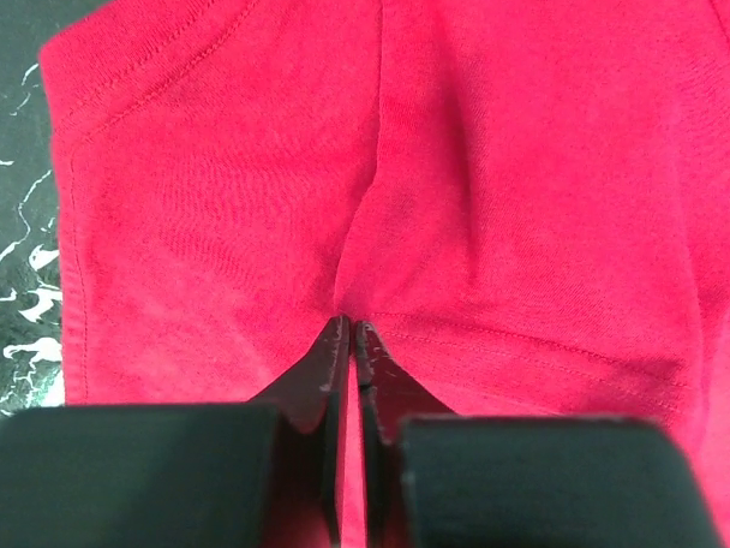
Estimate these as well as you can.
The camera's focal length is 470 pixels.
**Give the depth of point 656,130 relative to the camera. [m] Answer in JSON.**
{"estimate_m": 0.138}

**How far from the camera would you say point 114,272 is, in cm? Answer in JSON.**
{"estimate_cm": 14.6}

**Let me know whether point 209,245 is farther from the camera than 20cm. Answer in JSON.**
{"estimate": false}

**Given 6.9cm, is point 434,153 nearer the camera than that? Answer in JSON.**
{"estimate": false}

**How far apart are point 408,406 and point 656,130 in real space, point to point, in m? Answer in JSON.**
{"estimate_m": 0.116}

